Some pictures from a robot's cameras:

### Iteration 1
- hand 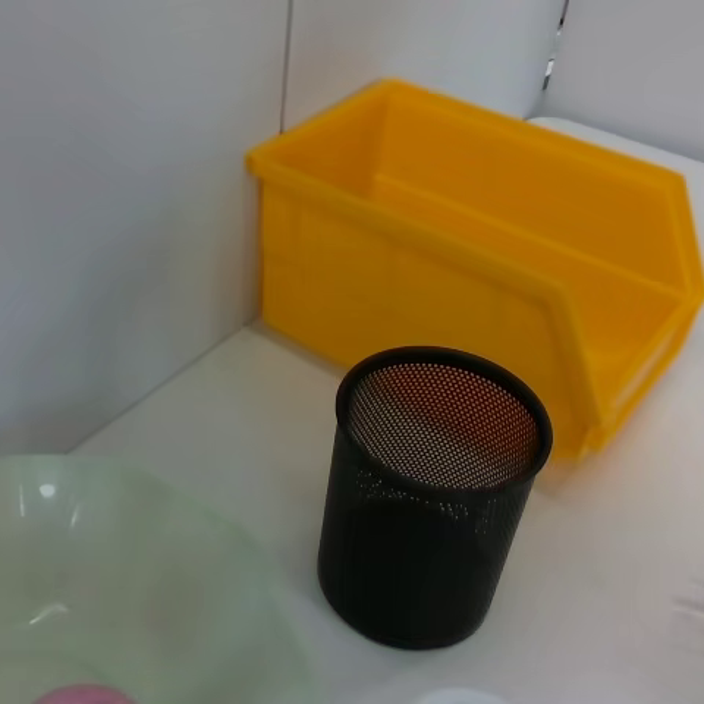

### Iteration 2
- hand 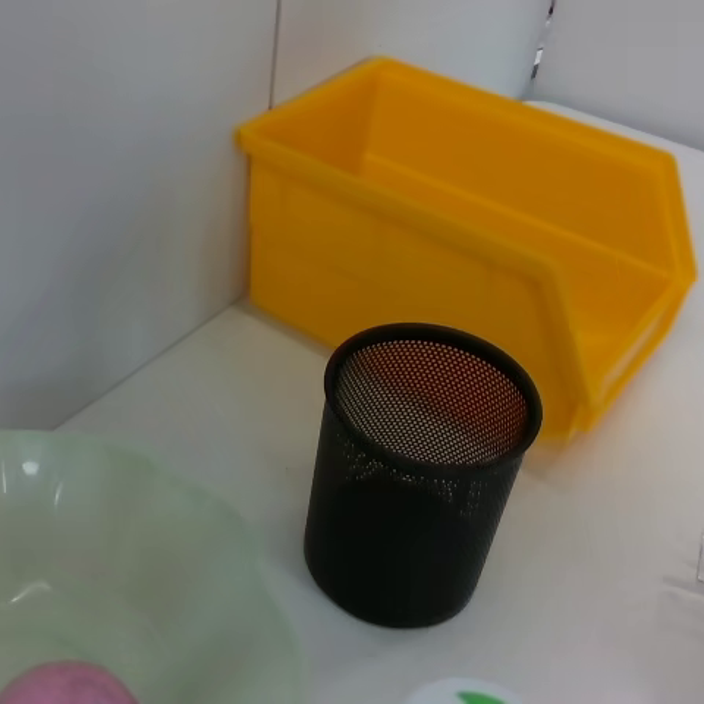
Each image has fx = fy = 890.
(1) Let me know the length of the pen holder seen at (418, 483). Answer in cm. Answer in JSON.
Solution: {"answer_cm": 13}
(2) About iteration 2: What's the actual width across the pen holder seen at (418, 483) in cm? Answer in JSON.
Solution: {"answer_cm": 8}
